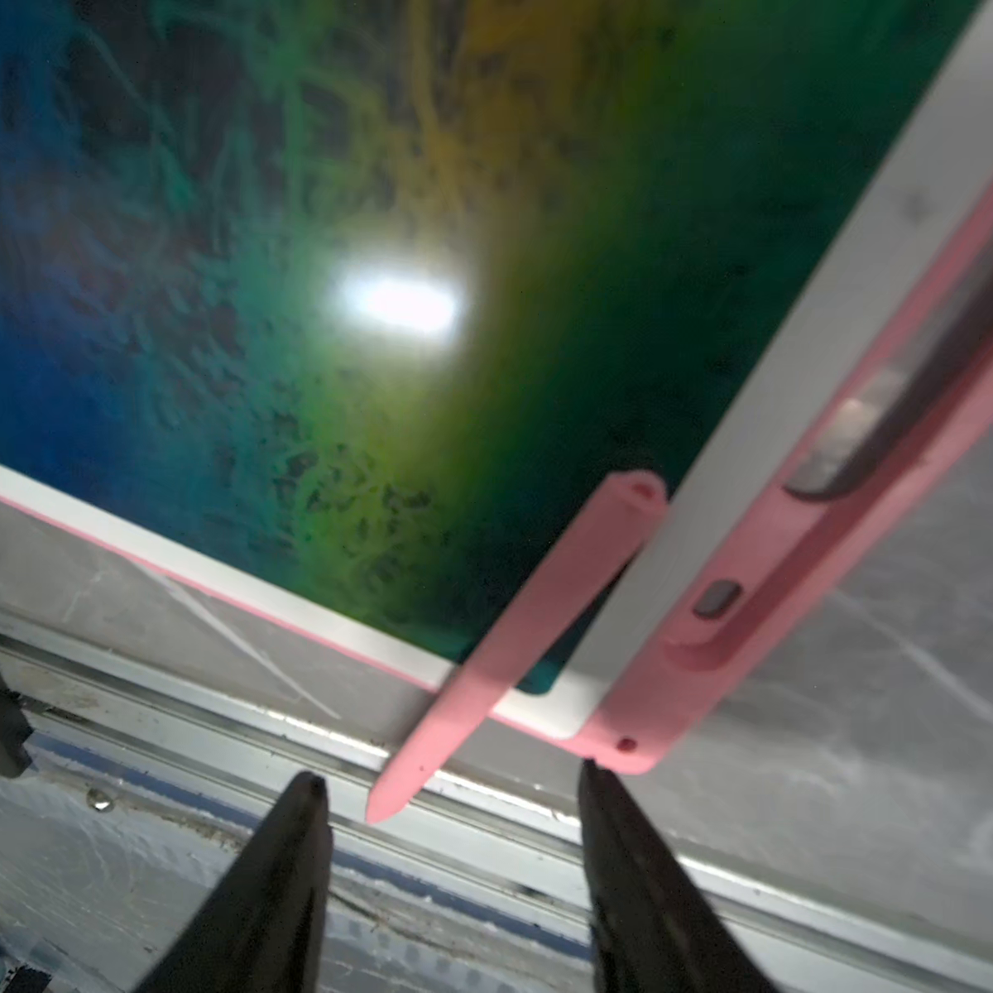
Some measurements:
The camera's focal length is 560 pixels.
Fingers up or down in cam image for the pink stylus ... Up.
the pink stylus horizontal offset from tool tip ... Right 27 millimetres.
